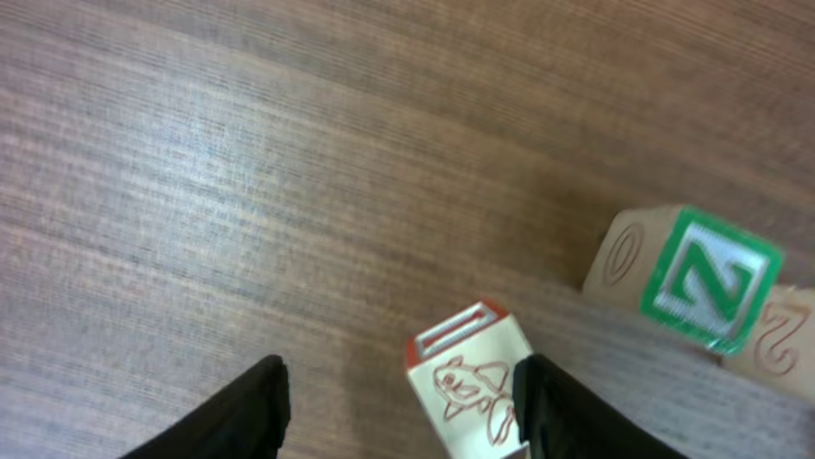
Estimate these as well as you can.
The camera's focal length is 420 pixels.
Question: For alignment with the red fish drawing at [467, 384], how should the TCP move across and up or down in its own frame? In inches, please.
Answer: right by 0.6 inches; down by 0.3 inches

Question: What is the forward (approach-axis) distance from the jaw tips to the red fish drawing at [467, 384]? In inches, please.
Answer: around 0.2 inches

